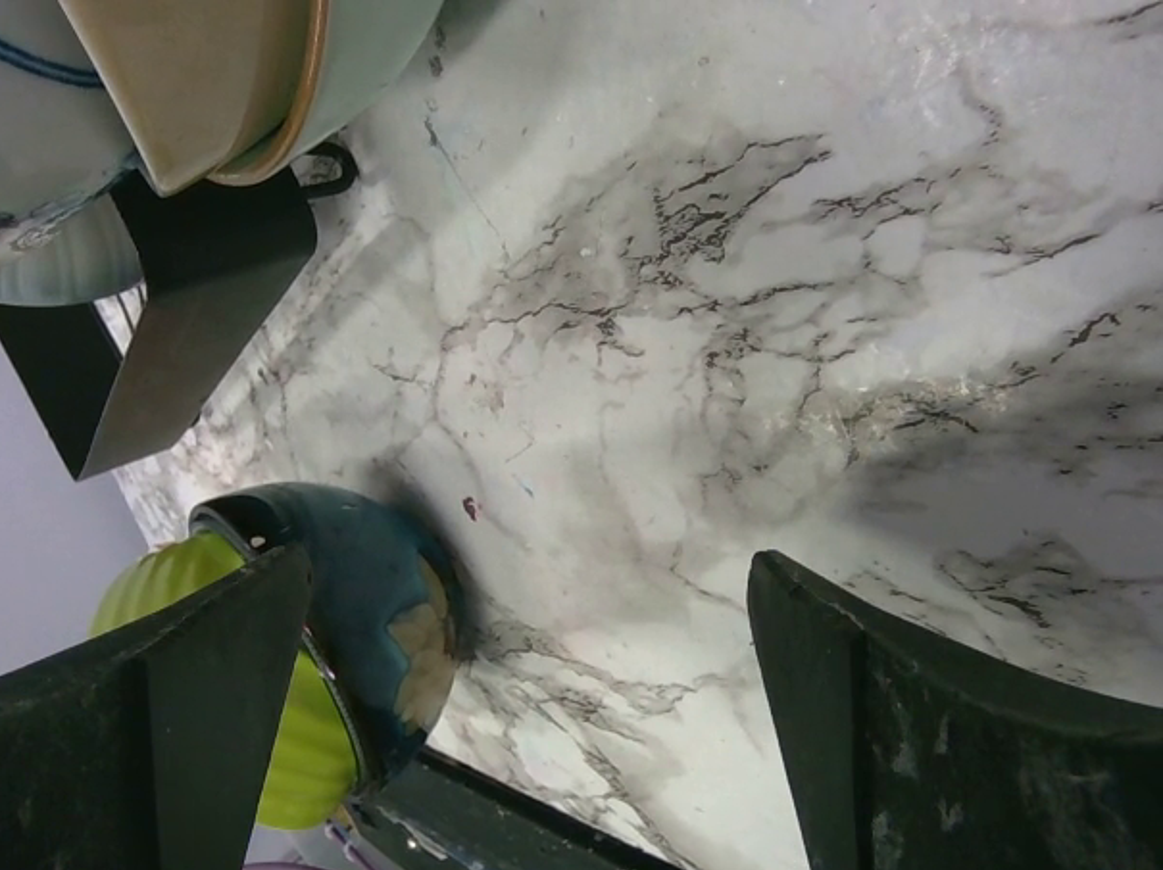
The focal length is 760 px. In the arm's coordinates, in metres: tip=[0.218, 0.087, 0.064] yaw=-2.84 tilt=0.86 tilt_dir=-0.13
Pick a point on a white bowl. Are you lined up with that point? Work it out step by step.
White bowl: pixel (2, 193)
Spot straight below the gripper: (691, 465)
Error right in the picture ≈ -0.057 m
Error up in the picture ≈ 0.072 m
Picture right, in the arm's axes = (cos(yaw), sin(yaw)) = (cos(-2.84), sin(-2.84)) = (-0.955, -0.297)
Picture up, in the arm's axes = (-sin(yaw), cos(yaw)) = (0.297, -0.955)
Move = error right · picture right + error up · picture up = -0.057 · (-0.955, -0.297) + 0.072 · (0.297, -0.955) = (0.076, -0.052) m
Goal = tip + move = (0.218, 0.087) + (0.076, -0.052) = (0.294, 0.035) m
Distance to move = √(0.076² + (-0.052)²) = 0.092 m
Lined up (within 0.02 m)? 0.092 ≥ 0.02, so no
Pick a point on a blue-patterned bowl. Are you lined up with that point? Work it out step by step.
Blue-patterned bowl: pixel (387, 596)
Spot straight below the gripper: (691, 465)
Error right in the picture ≈ -0.088 m
Error up in the picture ≈ -0.070 m
Picture right, in the arm's axes = (cos(yaw), sin(yaw)) = (cos(-2.84), sin(-2.84)) = (-0.955, -0.297)
Picture up, in the arm's axes = (-sin(yaw), cos(yaw)) = (0.297, -0.955)
Move = error right · picture right + error up · picture up = -0.088 · (-0.955, -0.297) + (-0.070) · (0.297, -0.955) = (0.063, 0.093) m
Goal = tip + move = (0.218, 0.087) + (0.063, 0.093) = (0.281, 0.180) m
Distance to move = √(0.063² + 0.093²) = 0.112 m
Lined up (within 0.02 m)? 0.112 ≥ 0.02, so no
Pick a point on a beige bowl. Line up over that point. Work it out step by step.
Beige bowl: pixel (198, 75)
Spot straight below the gripper: (691, 465)
Error right in the picture ≈ -0.031 m
Error up in the picture ≈ 0.088 m
Picture right, in the arm's axes = (cos(yaw), sin(yaw)) = (cos(-2.84), sin(-2.84)) = (-0.955, -0.297)
Picture up, in the arm's axes = (-sin(yaw), cos(yaw)) = (0.297, -0.955)
Move = error right · picture right + error up · picture up = -0.031 · (-0.955, -0.297) + 0.088 · (0.297, -0.955) = (0.056, -0.075) m
Goal = tip + move = (0.218, 0.087) + (0.056, -0.075) = (0.274, 0.012) m
Distance to move = √(0.056² + (-0.075)²) = 0.094 m
Already lined up (within 0.02 m)? 0.094 ≥ 0.02, so no
